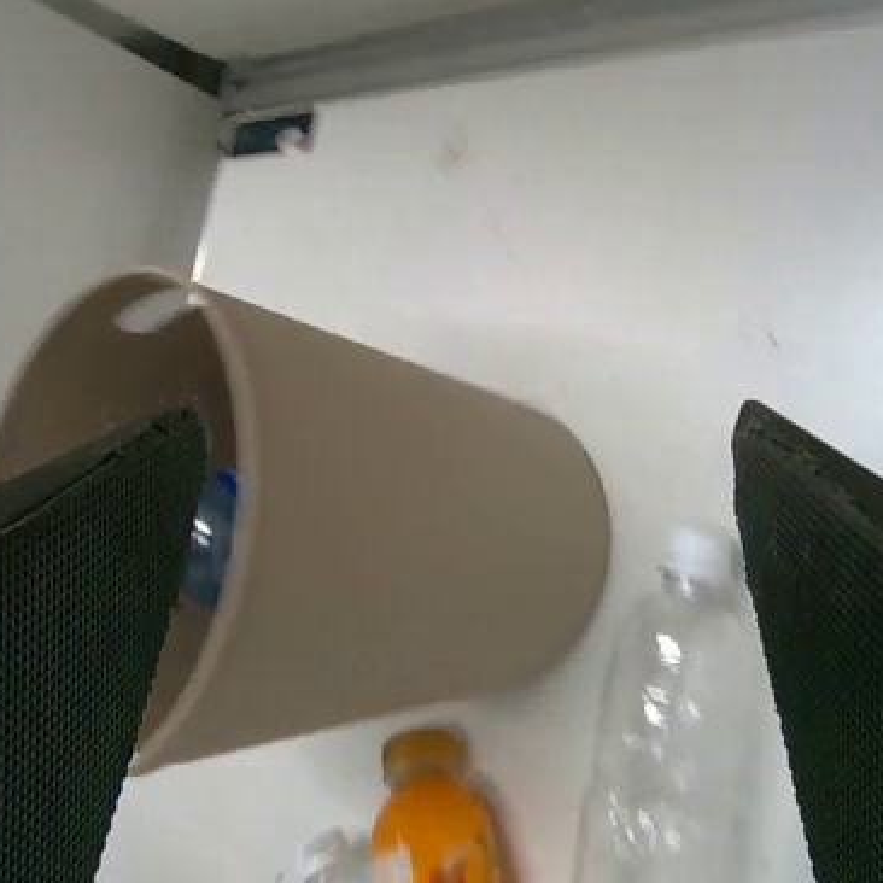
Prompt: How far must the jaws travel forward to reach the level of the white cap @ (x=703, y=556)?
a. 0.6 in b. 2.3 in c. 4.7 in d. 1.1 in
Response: c. 4.7 in

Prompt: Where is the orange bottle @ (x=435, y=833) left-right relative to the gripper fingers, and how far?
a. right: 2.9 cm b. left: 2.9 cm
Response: b. left: 2.9 cm

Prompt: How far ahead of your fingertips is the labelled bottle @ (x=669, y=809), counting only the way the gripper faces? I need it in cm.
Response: 1.9 cm

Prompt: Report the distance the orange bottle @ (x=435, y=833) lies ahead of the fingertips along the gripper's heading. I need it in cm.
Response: 1.3 cm

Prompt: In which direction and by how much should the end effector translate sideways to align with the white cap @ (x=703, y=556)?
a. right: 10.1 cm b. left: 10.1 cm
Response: a. right: 10.1 cm

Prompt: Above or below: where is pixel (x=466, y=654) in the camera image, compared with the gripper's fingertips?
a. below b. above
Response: a. below

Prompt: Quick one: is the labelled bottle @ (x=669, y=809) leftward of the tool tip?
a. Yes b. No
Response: b. No

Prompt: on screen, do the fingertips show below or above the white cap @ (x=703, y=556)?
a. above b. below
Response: a. above

